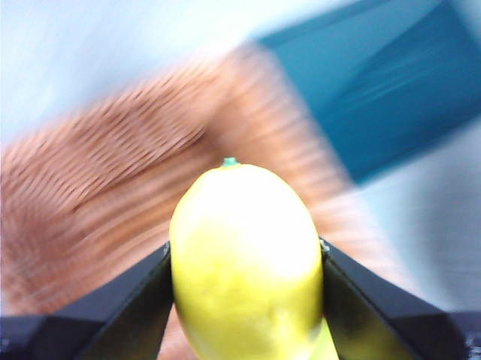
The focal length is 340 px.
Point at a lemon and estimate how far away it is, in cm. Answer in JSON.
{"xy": [248, 265], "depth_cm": 9.3}
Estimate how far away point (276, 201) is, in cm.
10.4
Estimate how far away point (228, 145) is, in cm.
27.2
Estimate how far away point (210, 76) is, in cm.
23.9
